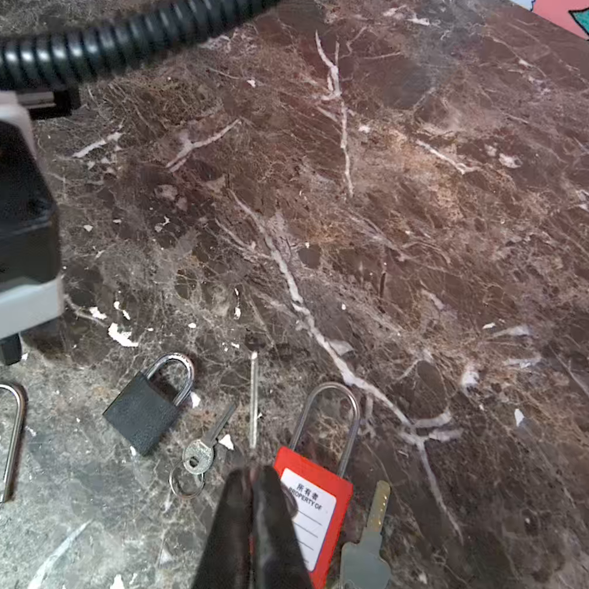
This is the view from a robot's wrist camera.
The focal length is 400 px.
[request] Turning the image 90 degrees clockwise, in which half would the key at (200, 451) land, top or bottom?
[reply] top
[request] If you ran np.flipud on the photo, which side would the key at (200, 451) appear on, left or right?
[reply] left
